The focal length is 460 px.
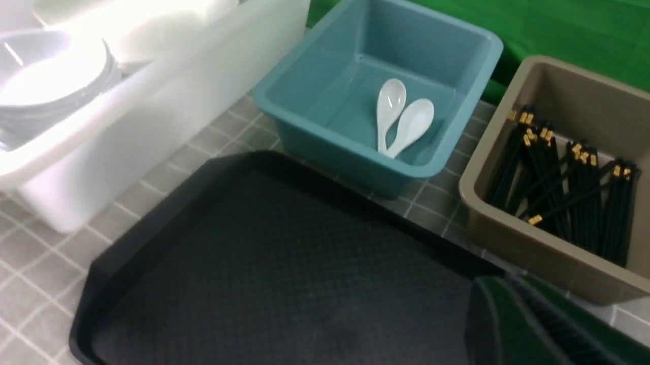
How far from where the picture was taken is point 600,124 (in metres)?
0.629

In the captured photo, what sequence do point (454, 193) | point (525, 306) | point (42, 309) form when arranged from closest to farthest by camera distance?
point (525, 306), point (42, 309), point (454, 193)

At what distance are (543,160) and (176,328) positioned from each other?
1.591ft

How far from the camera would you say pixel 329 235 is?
518mm

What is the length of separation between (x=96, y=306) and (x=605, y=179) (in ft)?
2.038

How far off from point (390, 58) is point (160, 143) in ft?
1.234

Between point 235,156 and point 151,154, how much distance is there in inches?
3.69

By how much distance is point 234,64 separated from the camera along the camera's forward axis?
0.574 meters

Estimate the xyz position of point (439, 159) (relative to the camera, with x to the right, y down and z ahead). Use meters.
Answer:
(0.111, -0.033, 0.488)

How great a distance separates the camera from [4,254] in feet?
1.531

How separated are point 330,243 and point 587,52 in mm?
422

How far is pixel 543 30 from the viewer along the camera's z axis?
2.008ft

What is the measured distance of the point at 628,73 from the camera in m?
0.595

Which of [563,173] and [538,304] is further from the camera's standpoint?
[563,173]

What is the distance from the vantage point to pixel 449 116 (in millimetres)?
649

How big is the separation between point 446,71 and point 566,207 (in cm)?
26.2

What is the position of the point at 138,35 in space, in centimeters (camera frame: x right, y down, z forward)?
(-28.6, -22.7, 67.5)

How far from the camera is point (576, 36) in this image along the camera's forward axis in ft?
1.957

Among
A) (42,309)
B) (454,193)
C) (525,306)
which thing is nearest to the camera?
(525,306)

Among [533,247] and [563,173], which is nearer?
[533,247]

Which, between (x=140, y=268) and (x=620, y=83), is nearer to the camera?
(x=140, y=268)

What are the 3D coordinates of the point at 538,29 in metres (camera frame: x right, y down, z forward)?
(0.271, -0.215, 0.616)

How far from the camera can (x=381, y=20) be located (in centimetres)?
68.9
